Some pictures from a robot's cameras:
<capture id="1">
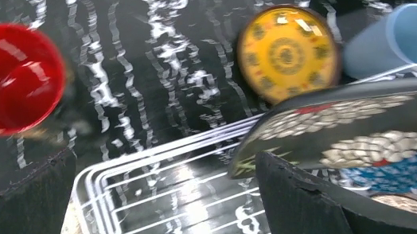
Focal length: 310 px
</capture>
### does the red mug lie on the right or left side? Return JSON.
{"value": "left"}

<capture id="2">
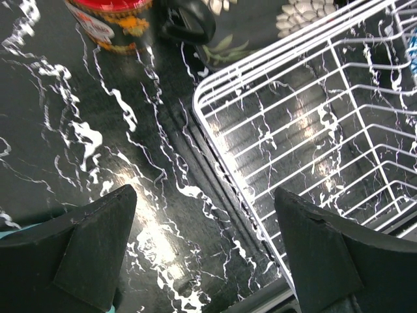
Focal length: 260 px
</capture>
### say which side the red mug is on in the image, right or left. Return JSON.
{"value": "left"}

